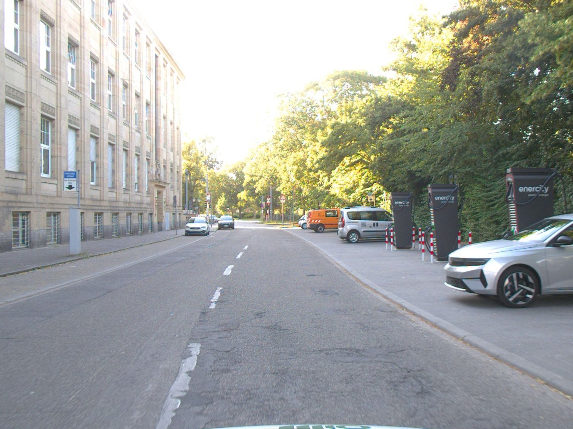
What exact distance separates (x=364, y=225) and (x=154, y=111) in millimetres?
24343

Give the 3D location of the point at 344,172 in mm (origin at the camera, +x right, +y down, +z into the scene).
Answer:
(4826, -3293, 47790)

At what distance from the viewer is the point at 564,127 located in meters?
17.0

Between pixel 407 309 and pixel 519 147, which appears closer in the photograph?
pixel 407 309

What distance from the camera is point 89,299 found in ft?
37.7

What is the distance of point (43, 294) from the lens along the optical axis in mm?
12465

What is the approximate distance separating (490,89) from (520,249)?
9679mm

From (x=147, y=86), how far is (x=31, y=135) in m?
22.7

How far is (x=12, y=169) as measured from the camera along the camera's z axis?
77.0 ft

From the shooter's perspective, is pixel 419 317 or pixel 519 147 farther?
pixel 519 147

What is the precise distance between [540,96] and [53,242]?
2180 cm

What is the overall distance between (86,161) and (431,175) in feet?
59.5

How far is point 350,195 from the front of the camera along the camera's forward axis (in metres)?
54.1

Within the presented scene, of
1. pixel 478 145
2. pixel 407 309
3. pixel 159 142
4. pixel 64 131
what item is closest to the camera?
pixel 407 309

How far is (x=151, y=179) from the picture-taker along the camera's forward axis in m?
47.3

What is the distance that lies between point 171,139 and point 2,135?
3545 cm

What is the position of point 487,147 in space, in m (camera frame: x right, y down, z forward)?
(7.89, -2.52, 22.56)

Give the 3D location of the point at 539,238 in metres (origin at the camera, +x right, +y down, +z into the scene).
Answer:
(4.34, 0.40, 9.87)

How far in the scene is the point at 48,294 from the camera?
12.6 meters

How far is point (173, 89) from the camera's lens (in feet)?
188

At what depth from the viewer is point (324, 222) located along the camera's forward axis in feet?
166

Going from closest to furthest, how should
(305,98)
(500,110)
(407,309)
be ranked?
(407,309)
(500,110)
(305,98)

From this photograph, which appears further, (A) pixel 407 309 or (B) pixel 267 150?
(B) pixel 267 150
